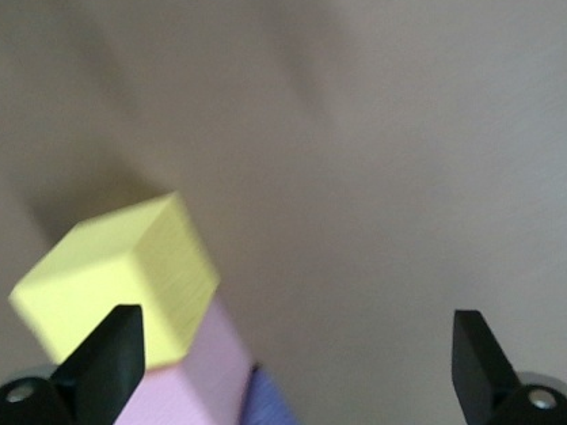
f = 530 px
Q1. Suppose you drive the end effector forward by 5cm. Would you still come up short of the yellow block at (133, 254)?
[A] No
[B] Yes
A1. B

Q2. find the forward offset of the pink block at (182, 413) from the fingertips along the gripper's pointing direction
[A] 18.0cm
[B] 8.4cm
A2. B

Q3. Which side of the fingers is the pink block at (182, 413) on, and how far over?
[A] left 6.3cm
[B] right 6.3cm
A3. A

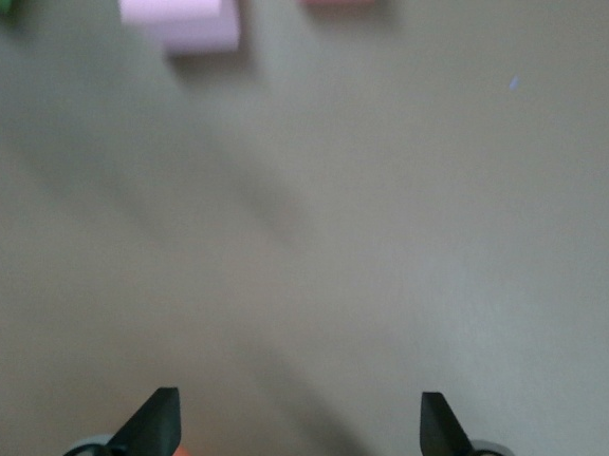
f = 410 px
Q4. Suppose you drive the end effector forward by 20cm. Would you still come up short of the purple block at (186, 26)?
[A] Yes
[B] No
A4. B

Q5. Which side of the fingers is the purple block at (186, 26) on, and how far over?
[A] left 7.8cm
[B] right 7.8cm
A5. A

